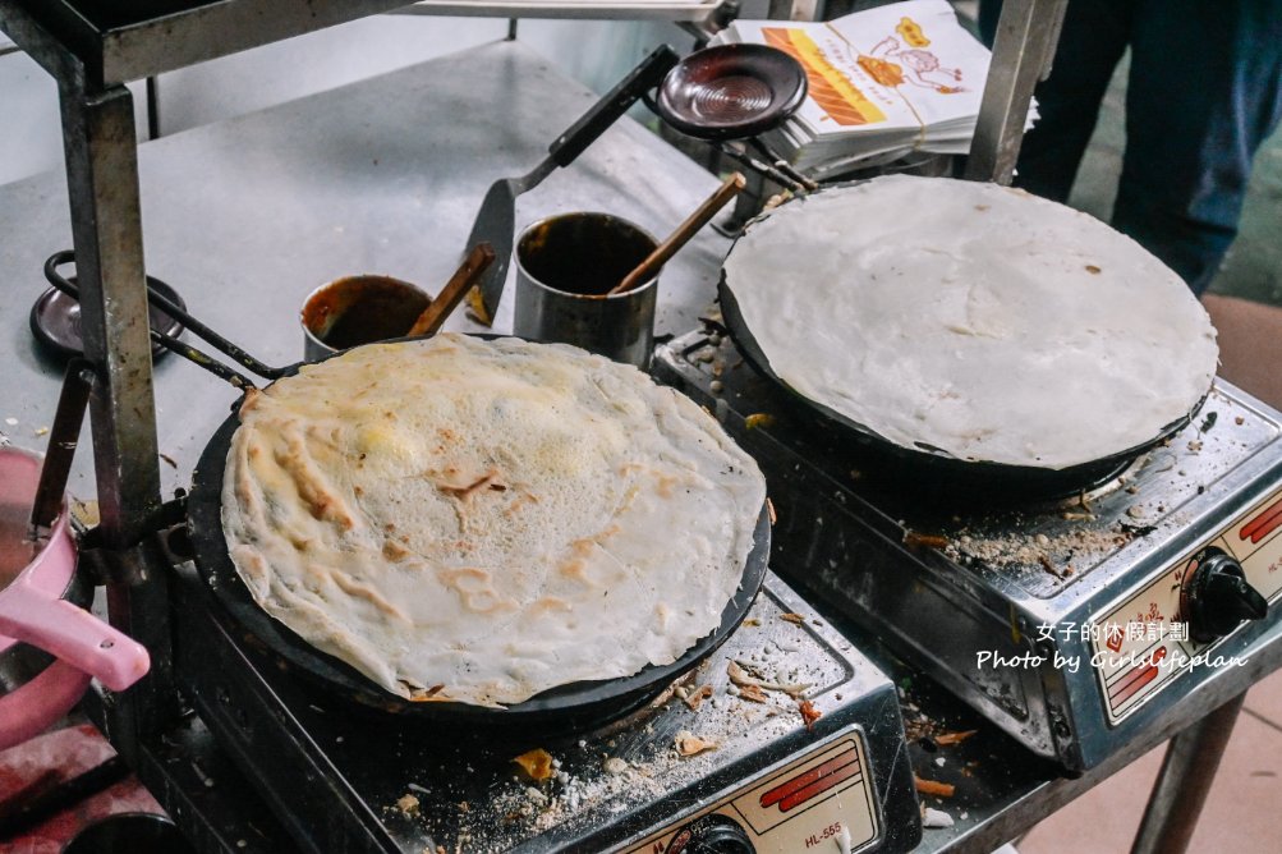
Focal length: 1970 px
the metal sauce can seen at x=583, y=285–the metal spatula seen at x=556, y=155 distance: 138 millimetres
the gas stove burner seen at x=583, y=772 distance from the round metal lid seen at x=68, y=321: 580 millimetres
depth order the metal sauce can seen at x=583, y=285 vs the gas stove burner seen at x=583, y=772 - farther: the metal sauce can
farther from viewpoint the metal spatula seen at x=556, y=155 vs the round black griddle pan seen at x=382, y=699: the metal spatula
